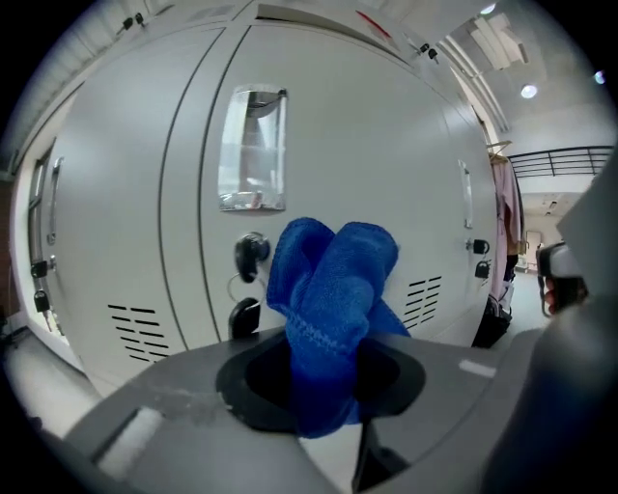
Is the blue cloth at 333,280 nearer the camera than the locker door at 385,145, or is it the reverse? blue cloth
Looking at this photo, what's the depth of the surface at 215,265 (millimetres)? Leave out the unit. 85
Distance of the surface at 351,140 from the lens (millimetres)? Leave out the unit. 99
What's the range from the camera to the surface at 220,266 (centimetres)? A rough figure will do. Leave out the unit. 9
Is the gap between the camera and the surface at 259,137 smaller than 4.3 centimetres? Nope
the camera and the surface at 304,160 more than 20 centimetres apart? Nope
